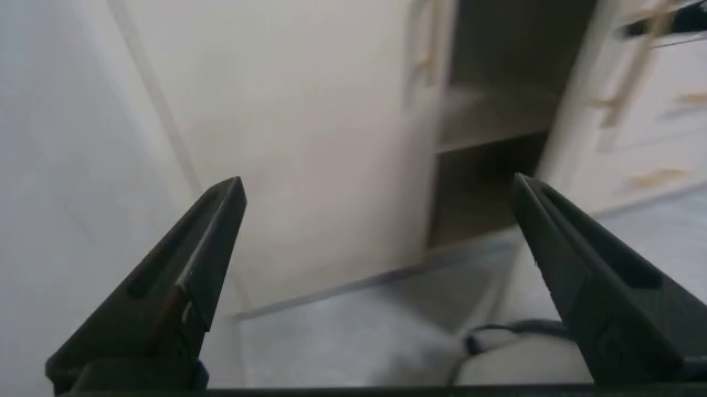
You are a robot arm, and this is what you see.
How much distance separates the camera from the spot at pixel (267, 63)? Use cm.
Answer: 43.6
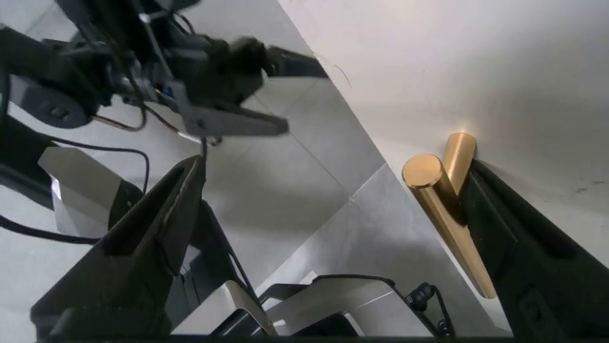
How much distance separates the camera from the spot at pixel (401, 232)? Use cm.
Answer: 83.2
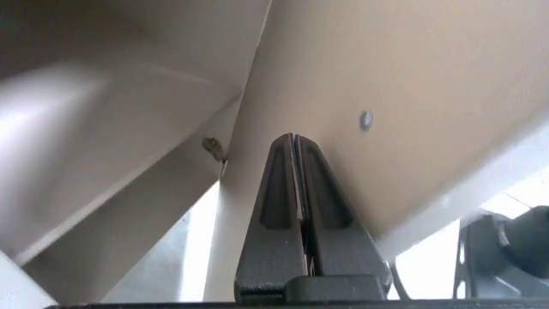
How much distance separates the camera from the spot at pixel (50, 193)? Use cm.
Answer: 30.6
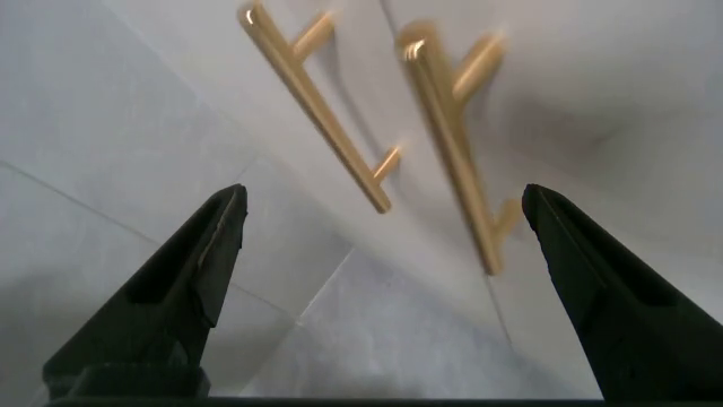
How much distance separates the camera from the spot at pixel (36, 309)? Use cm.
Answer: 49.6
